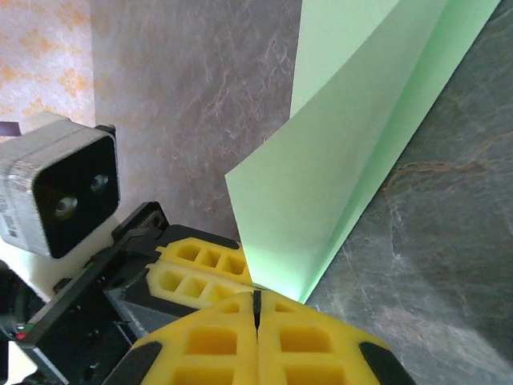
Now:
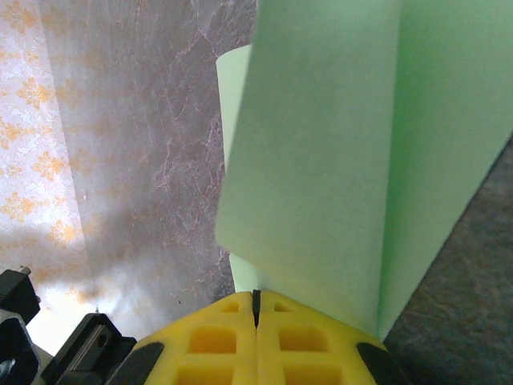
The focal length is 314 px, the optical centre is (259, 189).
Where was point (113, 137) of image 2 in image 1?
[163, 95]
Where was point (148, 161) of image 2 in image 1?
[201, 98]
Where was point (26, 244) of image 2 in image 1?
hidden
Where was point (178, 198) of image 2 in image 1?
[228, 115]
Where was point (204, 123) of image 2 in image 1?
[263, 44]
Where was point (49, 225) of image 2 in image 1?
hidden
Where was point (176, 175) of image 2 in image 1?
[230, 97]
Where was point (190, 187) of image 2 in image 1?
[242, 101]
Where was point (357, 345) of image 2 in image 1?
on the gripper
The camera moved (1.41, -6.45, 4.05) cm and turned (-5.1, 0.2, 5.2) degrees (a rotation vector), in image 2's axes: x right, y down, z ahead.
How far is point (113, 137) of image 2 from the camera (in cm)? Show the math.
Same point in image 1: (163, 95)
Lens distortion: small
With the camera's turn undone = (163, 95) rotated by (5.1, -0.2, -5.2) degrees = (149, 73)
Parallax in y = 73 − 137 = -64 px
Pixels from centre = 73 − 189 = -116 px
Depth = (focal length × move down − pixels from centre × move ahead) / parallax = (314 × (-6.45) − (-116) × 4.05) / (-64) = (-2025.3 − (-469.8)) / (-64) = -1555.5 / (-64) = 24.3 cm
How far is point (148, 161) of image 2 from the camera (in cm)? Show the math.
Same point in image 1: (201, 98)
Lens distortion: small
With the camera's turn undone = (201, 98) rotated by (5.1, -0.2, -5.2) degrees = (189, 73)
Parallax in y = 73 − 161 = -88 px
Pixels from centre = 73 − 189 = -116 px
Depth = (focal length × move down − pixels from centre × move ahead) / parallax = (314 × (-6.45) − (-116) × 4.05) / (-88) = (-2025.3 − (-469.8)) / (-88) = -1555.5 / (-88) = 17.7 cm
